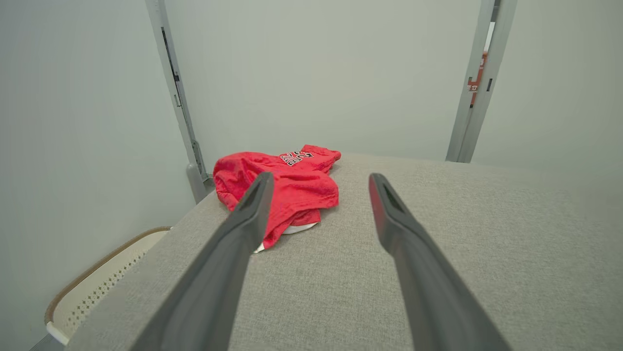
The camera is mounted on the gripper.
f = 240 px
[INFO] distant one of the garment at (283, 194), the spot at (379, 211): the garment at (283, 194)
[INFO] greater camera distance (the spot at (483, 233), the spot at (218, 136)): the spot at (218, 136)
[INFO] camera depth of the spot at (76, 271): 49.7 cm
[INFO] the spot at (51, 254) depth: 45.1 cm
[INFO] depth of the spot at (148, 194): 64.4 cm
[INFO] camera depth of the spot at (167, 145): 67.8 cm
